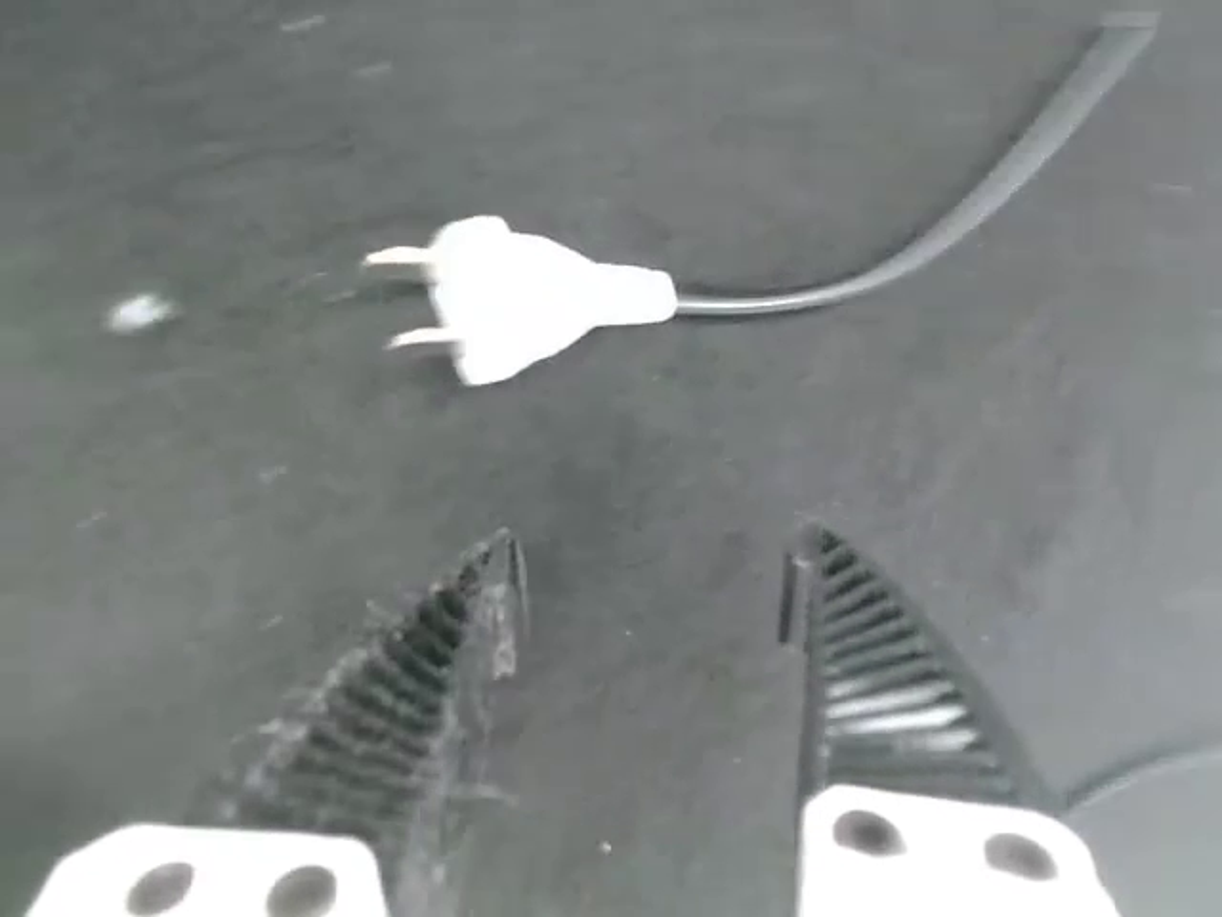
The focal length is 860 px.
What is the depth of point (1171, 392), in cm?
26.0
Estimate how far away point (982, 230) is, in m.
0.199
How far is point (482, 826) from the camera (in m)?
0.193
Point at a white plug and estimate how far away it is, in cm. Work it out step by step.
Pixel: (516, 297)
Edge pixels: (495, 219), (545, 357)
Size in pixels = √((545 - 495)² + (357 - 219)²) = 147 px
Actual size ≈ 2.6 cm
Distance = focal length · actual size / size in pixels = 860 · 2.6 / 147 = 15.2 cm
